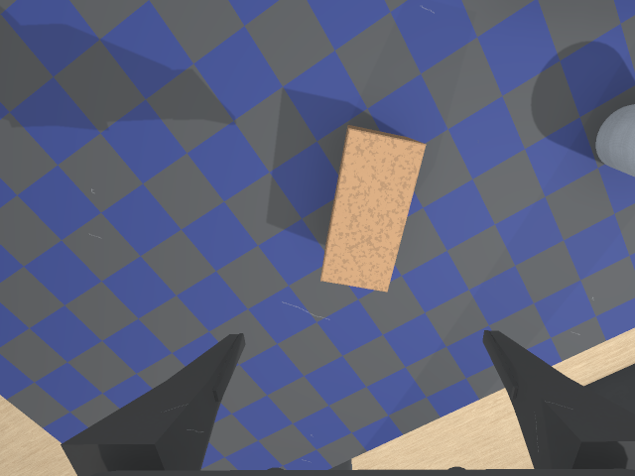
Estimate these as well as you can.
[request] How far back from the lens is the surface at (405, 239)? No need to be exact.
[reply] 11 inches.
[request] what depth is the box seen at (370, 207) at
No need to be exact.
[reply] 8 inches.
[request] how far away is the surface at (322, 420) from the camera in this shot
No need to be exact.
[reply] 14 inches.
